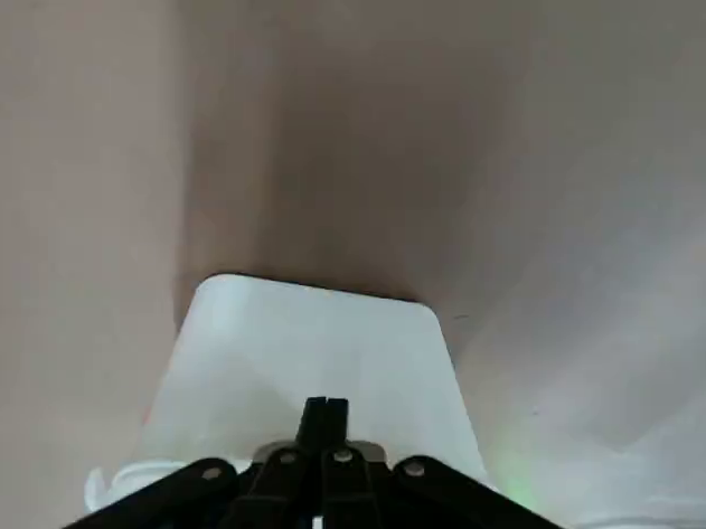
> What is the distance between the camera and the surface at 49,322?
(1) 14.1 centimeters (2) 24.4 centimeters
2
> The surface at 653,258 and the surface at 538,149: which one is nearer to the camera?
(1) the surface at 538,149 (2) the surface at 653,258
1
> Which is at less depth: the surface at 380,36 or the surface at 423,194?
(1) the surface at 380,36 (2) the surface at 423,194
1
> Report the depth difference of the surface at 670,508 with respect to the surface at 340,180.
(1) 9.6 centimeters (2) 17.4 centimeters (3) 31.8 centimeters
3
